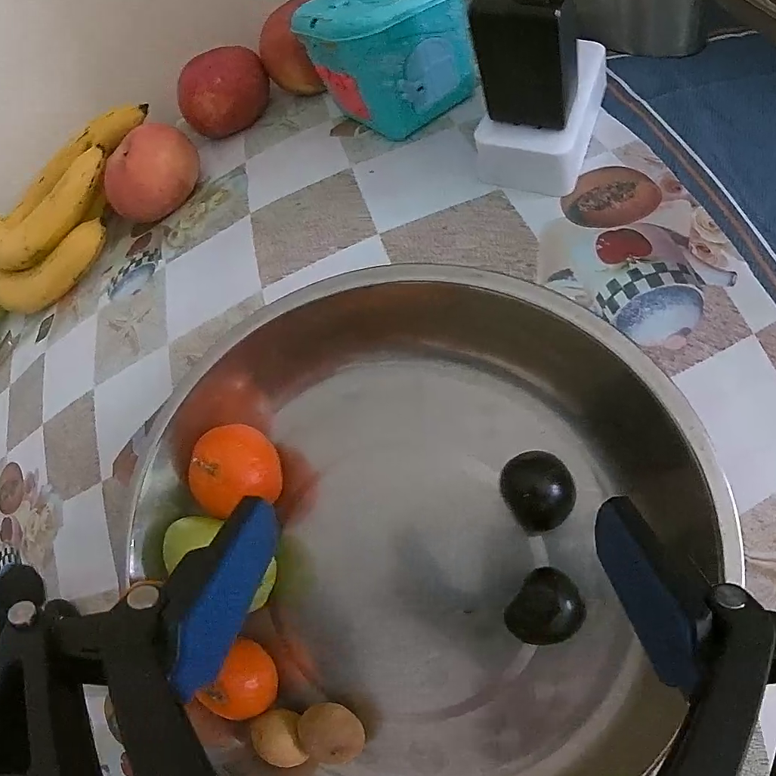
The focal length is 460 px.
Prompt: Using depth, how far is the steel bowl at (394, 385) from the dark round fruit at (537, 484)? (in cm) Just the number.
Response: 7.5

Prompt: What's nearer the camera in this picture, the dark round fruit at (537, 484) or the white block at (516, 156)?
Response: dark round fruit

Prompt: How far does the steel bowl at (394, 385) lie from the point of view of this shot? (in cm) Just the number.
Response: 19.1

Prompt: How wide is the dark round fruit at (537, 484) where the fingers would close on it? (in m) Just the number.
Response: 0.023

